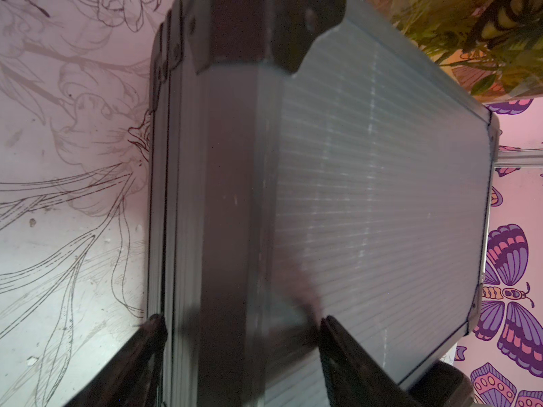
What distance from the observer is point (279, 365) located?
8.4cm

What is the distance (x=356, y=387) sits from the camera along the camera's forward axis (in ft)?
0.222

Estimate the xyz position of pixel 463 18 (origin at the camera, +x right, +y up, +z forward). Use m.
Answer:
(0.156, 0.144, 0.209)

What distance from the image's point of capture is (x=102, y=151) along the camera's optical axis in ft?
0.399

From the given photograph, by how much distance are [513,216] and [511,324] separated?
0.263 m

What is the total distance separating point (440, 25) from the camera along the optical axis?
219 millimetres

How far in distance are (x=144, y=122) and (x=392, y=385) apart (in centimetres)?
16.1

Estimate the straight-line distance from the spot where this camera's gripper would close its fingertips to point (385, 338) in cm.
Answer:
9.0

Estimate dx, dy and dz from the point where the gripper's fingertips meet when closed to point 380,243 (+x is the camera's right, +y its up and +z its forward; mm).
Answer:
(67, 30, 30)

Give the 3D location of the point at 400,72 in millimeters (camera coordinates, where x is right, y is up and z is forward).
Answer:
(63, 62, 122)

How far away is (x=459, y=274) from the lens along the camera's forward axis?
222mm

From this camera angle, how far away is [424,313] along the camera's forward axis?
175 millimetres

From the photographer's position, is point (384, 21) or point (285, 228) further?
point (384, 21)

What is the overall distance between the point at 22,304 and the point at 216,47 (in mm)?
153

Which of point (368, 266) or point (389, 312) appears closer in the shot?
point (368, 266)

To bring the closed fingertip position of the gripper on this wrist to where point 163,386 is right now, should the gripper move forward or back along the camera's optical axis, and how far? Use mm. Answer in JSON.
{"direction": "back", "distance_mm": 18}

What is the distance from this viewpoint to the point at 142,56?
0.429 ft

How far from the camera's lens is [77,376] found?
124 millimetres

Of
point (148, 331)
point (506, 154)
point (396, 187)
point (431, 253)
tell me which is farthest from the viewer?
point (506, 154)

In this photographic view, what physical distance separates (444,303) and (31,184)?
0.949 ft

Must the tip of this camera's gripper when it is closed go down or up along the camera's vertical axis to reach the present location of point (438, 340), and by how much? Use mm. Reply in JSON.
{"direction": "down", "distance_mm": 53}

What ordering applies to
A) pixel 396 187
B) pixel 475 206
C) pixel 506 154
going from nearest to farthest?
pixel 396 187
pixel 475 206
pixel 506 154

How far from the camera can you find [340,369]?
71 mm

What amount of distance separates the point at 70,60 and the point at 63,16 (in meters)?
0.020

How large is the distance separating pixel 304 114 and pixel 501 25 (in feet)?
0.702

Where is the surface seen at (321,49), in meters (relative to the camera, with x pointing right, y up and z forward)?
(0.017, 0.052, 0.084)

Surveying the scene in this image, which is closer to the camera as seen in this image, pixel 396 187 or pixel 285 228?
pixel 285 228
